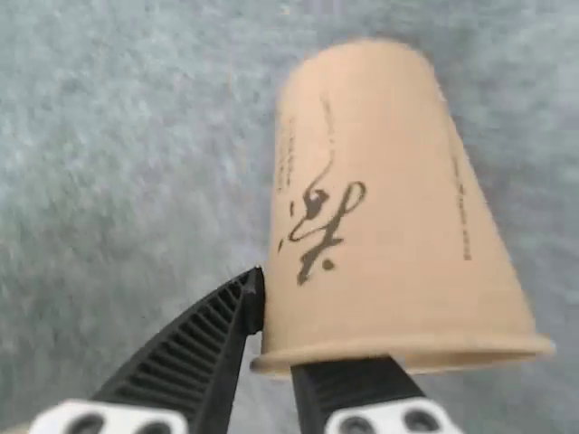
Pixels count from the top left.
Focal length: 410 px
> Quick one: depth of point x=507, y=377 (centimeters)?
Approx. 16.3 centimeters.
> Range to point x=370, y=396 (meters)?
Approx. 0.083 meters.
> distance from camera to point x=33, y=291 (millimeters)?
Approx. 189 millimeters.
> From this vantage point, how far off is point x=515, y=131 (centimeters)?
Approx. 17.0 centimeters.
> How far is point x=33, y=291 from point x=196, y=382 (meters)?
Approx. 0.143 meters.
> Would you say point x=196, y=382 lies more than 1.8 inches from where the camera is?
Yes.
